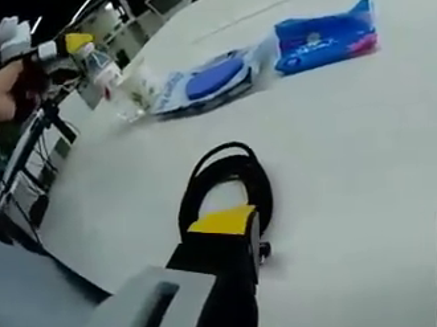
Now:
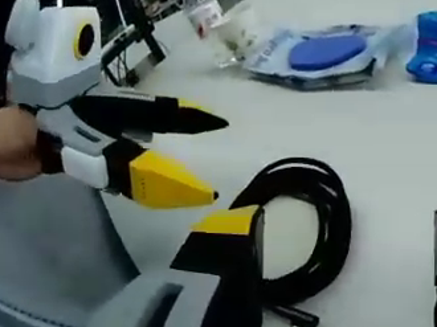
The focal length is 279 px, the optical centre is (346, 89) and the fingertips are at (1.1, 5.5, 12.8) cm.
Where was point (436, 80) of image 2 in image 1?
[299, 68]
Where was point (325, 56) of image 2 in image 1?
[214, 80]
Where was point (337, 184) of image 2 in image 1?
[254, 161]
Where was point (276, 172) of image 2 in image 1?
[206, 169]
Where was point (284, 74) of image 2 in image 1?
[186, 105]
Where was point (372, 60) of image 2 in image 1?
[249, 70]
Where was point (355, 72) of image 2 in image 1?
[239, 83]
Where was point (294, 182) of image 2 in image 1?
[223, 169]
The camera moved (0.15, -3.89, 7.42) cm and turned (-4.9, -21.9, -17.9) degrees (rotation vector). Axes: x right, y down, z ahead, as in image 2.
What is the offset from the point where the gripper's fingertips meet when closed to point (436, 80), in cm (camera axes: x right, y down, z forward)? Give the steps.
Match in image 1: (299, 68)
Lens distortion: small
Without the rotation = (299, 68) rotated by (4.9, 21.9, 17.9) degrees = (418, 47)
Disparity in y = 47 - 80 = -33 px
Pixels from centre = 47 - 89 = -42 px
Depth = (focal length · move down - pixels from centre · move ahead) / disparity = (279 · (-3.89) - (-42) · 7.42) / (-33) = (-1085.31 - (-311.64)) / (-33) = -773.67 / (-33) = 23.4 cm
Right of the camera ≈ 7.8 cm
Down from the camera ≈ -0.8 cm
Offset = (right, down, depth) - fingertips = (7.8, -0.8, 23.4) - (1.1, 5.5, 12.8) = (6.7, -6.3, 10.6) cm
Between the fingers? no
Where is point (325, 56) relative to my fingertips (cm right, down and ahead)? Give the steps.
Match in image 1: (214, 80)
Lens distortion: too large to triangulate
Estimated depth ≈ 32.6 cm
Right of the camera = (x - centre x) · depth / focal length = (325 - 346) · 32.6 / 279 = -2.5 cm
Down from the camera = (y - centre y) · depth / focal length = (56 - 89) · 32.6 / 279 = -3.9 cm
Offset = (right, down, depth) - fingertips = (-2.5, -3.9, 32.6) - (1.1, 5.5, 12.8) = (-3.6, -9.4, 19.8) cm
Between the fingers? no
